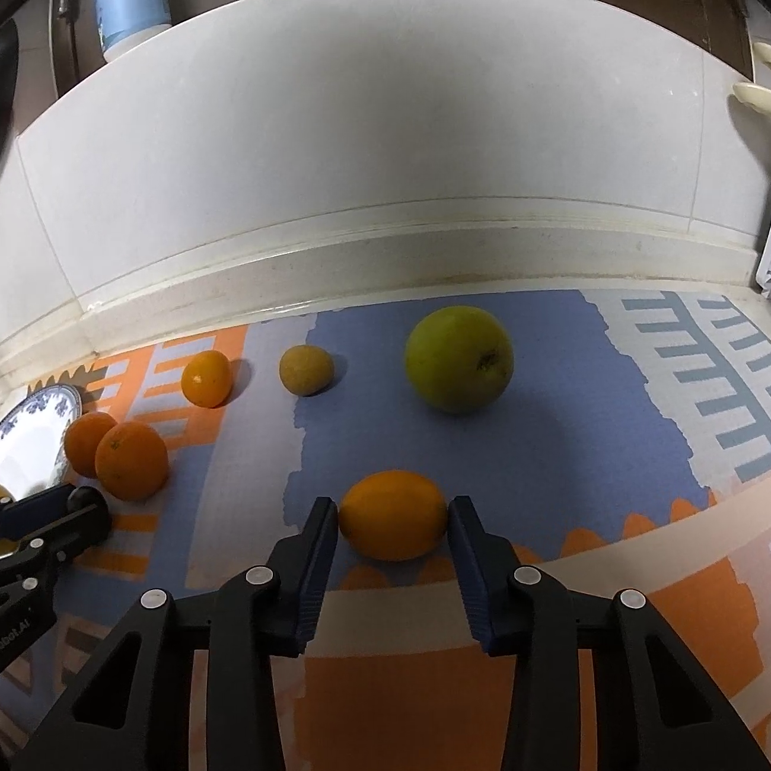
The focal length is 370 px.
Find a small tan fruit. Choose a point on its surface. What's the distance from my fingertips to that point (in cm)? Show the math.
Where the fingertips would meet: pixel (395, 509), depth ≈ 12.9 cm
Small tan fruit: pixel (305, 370), depth ≈ 17.9 cm
Forward = object depth - fingertip depth = 17.9 - 12.9 = 5.0 cm
Right of the fingertips ≈ -4.4 cm
Down from the fingertips ≈ -5.6 cm
Distance = sqrt(forward^2 + right^2 + down^2) = sqrt(5.0^2 + (-4.4)^2 + (-5.6)^2) = 8.7 cm
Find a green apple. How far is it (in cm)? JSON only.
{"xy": [458, 359], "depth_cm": 14.3}
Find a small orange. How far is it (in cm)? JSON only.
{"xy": [207, 376], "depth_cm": 18.0}
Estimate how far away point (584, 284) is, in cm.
23.8
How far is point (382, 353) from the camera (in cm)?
20.6
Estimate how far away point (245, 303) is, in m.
0.258
